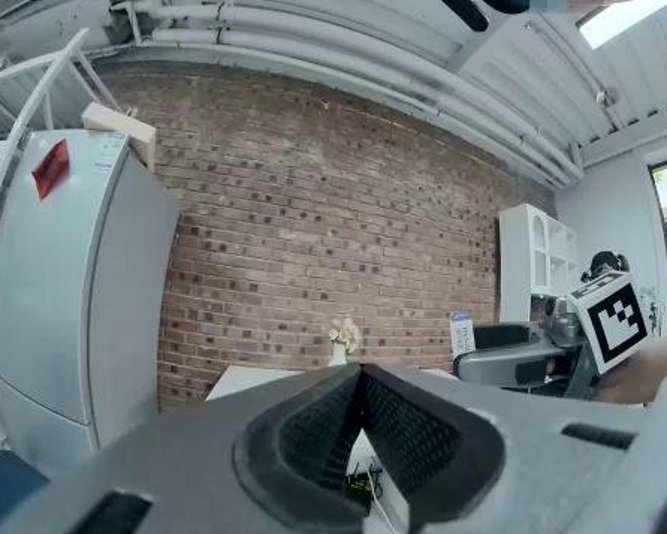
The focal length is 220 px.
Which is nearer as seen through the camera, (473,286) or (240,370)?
(240,370)

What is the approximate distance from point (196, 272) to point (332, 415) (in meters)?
1.162

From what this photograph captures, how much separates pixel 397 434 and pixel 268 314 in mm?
1095

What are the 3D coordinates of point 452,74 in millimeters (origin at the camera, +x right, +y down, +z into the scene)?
(709, -1194, 1000)

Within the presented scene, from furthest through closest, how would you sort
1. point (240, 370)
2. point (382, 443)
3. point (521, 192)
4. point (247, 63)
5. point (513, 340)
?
point (521, 192)
point (247, 63)
point (240, 370)
point (513, 340)
point (382, 443)

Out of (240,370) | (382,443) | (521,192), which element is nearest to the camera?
(382,443)

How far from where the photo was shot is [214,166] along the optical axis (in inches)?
42.68

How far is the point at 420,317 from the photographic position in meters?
1.305

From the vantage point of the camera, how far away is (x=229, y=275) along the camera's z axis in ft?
3.521

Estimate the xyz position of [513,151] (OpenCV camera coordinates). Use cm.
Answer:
(163.0, -105.0, 153.6)

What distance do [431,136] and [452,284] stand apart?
1.127 meters

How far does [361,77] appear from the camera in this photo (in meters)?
1.165

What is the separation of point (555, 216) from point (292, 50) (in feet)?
10.212

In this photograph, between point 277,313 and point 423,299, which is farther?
point 423,299

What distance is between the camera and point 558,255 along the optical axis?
1385 millimetres

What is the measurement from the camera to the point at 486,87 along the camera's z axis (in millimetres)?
1237

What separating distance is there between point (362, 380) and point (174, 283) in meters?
1.200

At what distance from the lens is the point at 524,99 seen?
1214 millimetres

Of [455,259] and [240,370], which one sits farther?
[455,259]

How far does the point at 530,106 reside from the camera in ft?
4.126

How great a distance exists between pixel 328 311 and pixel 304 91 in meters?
1.384

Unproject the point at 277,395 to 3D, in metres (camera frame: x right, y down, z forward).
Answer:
(-0.021, 0.046, 0.075)

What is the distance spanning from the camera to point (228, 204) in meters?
1.092
